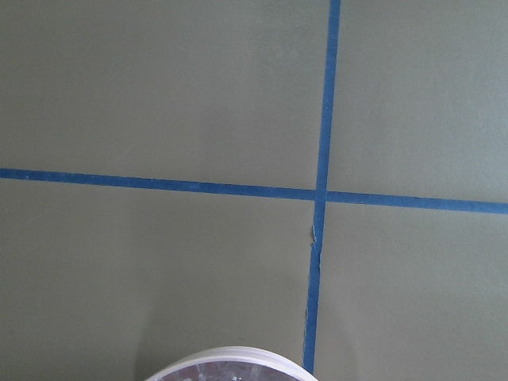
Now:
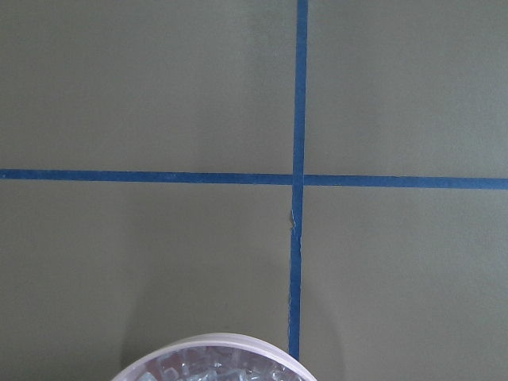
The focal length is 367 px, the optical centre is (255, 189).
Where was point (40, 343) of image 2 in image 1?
[55, 345]
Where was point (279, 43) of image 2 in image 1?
[309, 59]
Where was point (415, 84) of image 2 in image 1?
[442, 107]
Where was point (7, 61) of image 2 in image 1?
[36, 62]
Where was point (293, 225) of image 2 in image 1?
[313, 241]
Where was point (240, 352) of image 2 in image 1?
[258, 367]
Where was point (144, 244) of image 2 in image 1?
[164, 251]
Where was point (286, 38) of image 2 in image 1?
[315, 54]
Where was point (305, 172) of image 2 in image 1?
[328, 188]
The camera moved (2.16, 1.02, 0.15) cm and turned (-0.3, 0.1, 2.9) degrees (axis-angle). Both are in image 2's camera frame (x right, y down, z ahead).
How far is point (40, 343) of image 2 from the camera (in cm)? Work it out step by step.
In image 1: (55, 345)
Lens distortion: small
Corrected for the turn = (55, 345) rotated by (0.3, -0.1, -2.9) degrees = (63, 353)
Shift in x = 63 - 40 = 23 px
Pixels from centre = 63 - 255 = -192 px
Depth = (focal length × move right - pixels from centre × move ahead) / shift = (367 × 2.16 - (-192) × 0.15) / 23 = (792.72 - (-28.8)) / 23 = 821.52 / 23 = 35.7 cm
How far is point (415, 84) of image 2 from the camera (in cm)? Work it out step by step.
In image 1: (442, 107)
Lens distortion: small
Corrected for the turn = (442, 107) rotated by (0.3, -0.1, -2.9) degrees = (437, 96)
Shift in x = 437 - 415 = 22 px
Pixels from centre = 437 - 255 = 182 px
Depth = (focal length × move right - pixels from centre × move ahead) / shift = (367 × 2.16 - 182 × 0.15) / 22 = (792.72 - 27.3) / 22 = 765.42 / 22 = 34.8 cm
